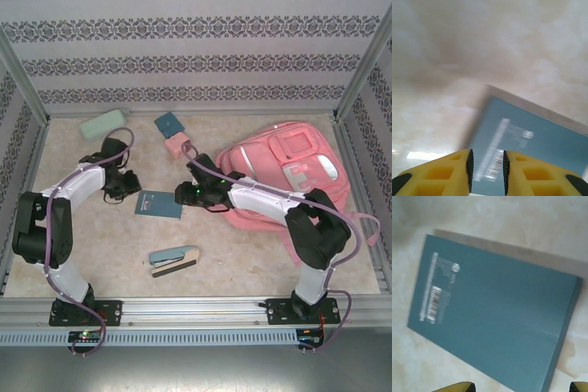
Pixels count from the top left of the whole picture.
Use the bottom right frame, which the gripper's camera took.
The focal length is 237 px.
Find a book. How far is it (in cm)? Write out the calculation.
Location: (497, 314)
Opposite edges: (470, 364), (505, 255)
Span in the image = sqrt((505 - 470)^2 + (364 - 255)^2) = 114 px
True span ≈ 9.0 cm
Distance = focal length * true span / span in the image = 237 * 9.0 / 114 = 18.7 cm
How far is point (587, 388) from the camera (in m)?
0.081
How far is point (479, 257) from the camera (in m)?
0.184
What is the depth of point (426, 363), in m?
0.234
